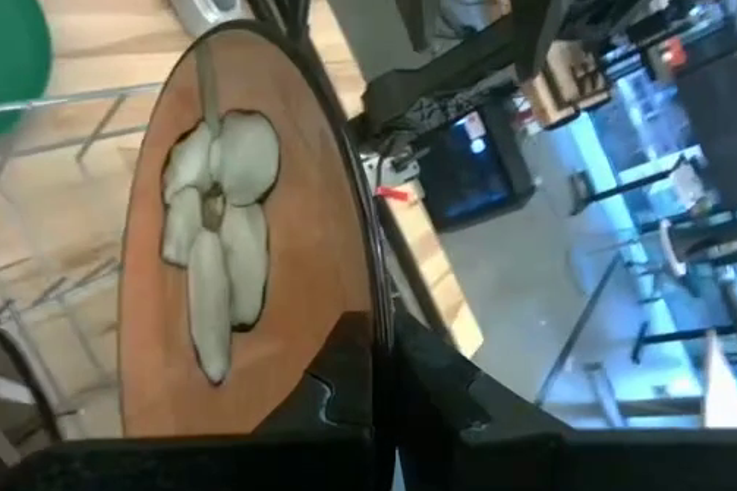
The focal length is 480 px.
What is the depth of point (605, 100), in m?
2.21
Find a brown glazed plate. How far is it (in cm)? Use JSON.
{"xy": [327, 283], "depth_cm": 11.6}
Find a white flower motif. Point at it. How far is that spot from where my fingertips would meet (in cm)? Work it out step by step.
Where the fingertips would meet: at (393, 333), depth ≈ 10.9 cm
White flower motif: at (223, 166), depth ≈ 15.7 cm
Ahead = object depth − fingertip depth = 15.7 − 10.9 = 4.8 cm
Right of the fingertips ≈ -5.1 cm
Down from the fingertips ≈ -4.7 cm
Distance = √(ahead² + right² + down²) = √(4.8² + (-5.1)² + (-4.7)²) = 8.4 cm
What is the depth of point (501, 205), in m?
2.08
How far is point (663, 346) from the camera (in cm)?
399.6
